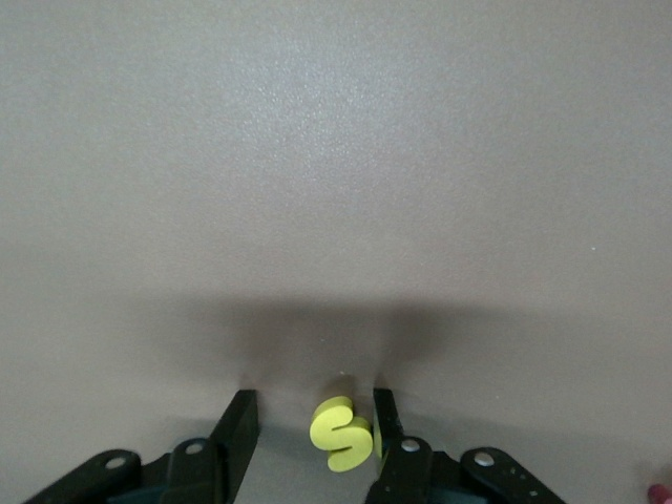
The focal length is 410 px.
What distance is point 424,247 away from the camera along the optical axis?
150 millimetres

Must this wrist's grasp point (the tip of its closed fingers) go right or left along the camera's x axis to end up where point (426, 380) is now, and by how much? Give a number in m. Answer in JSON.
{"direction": "right", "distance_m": 0.044}

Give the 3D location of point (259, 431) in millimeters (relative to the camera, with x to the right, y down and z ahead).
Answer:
(-31, 67, 156)

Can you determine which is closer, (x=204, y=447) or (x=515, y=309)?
(x=204, y=447)

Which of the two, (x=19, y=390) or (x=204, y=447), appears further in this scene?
(x=19, y=390)

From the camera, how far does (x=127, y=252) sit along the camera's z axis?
0.149 meters

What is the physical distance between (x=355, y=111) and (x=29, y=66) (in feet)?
0.381

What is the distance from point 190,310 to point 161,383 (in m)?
0.031

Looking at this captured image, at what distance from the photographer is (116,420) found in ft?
0.510

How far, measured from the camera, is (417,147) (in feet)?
0.480

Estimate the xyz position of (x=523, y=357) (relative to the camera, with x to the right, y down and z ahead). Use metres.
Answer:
(0.070, 0.038, 0.154)

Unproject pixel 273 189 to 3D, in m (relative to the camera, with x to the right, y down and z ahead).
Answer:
(-0.024, -0.024, 0.147)

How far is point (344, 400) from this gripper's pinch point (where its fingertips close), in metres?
0.019

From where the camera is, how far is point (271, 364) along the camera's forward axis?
15.4cm

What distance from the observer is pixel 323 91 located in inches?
5.68

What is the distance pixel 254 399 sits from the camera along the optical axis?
6.05 inches

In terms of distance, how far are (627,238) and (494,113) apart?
0.068m

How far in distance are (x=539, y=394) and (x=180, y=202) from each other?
0.503 ft

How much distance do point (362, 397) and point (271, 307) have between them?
49 millimetres

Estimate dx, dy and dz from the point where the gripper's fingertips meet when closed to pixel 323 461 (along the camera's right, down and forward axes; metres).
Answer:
(0.004, 0.018, -0.007)

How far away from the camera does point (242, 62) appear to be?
5.64 inches

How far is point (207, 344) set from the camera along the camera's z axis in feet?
0.501

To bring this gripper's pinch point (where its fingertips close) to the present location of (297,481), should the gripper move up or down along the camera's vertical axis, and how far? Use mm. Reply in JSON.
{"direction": "down", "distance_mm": 26}

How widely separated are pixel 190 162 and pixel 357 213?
63mm
